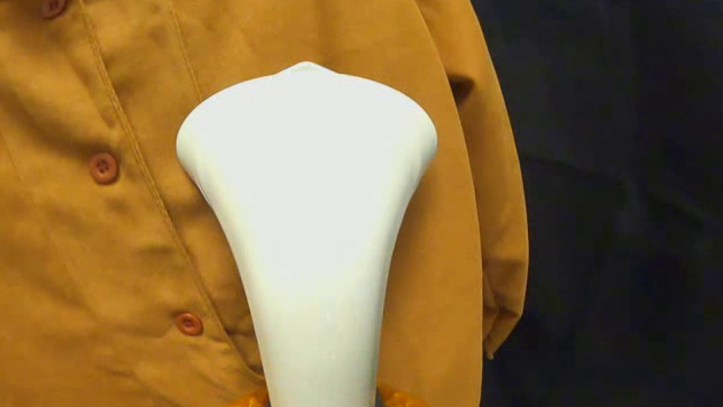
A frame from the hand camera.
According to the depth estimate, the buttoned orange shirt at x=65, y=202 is 0.138 meters from the camera.
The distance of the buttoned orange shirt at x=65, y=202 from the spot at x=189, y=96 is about 0.084 meters.
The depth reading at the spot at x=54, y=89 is 0.121 meters.
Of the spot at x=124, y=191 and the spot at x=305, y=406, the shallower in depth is the spot at x=305, y=406.
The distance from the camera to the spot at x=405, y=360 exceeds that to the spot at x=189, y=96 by 0.080 meters.
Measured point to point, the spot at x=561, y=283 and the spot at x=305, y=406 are 0.654 meters apart.
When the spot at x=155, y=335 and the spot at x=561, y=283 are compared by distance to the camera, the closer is the spot at x=155, y=335.
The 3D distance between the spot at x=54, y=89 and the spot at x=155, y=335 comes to 0.154 meters.
